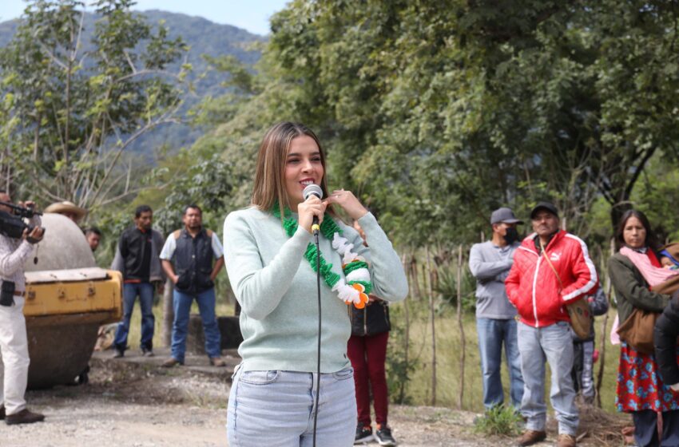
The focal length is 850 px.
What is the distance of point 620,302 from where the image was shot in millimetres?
6176

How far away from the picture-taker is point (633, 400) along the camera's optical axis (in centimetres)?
598

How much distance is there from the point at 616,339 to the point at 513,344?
1.33 meters

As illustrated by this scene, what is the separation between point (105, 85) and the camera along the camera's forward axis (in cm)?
1466

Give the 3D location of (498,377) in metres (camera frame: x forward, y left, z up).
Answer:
(7.60, -1.42, -1.37)

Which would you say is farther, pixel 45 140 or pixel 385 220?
pixel 385 220

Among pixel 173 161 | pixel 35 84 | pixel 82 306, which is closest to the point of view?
pixel 82 306

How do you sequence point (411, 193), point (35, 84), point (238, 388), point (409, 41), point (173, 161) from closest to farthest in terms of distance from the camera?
point (238, 388)
point (409, 41)
point (35, 84)
point (411, 193)
point (173, 161)

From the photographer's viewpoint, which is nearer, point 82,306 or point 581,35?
point 82,306

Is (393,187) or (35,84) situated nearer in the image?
(35,84)

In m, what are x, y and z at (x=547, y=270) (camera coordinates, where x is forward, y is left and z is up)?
(6.60, -1.61, -0.37)

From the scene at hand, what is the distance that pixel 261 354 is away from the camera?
9.12 feet

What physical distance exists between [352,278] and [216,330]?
25.3 feet

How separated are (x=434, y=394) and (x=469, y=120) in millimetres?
4922

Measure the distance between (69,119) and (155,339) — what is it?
4.11 metres

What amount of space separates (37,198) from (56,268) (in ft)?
22.1

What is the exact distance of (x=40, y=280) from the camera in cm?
788

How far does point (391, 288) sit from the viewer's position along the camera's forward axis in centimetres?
297

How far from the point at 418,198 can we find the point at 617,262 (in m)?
14.0

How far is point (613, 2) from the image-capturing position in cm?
903

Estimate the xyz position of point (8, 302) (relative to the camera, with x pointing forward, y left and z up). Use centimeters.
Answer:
(682, 265, -64)

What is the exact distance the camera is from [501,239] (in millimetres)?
7820

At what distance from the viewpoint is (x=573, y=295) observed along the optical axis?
21.1 ft
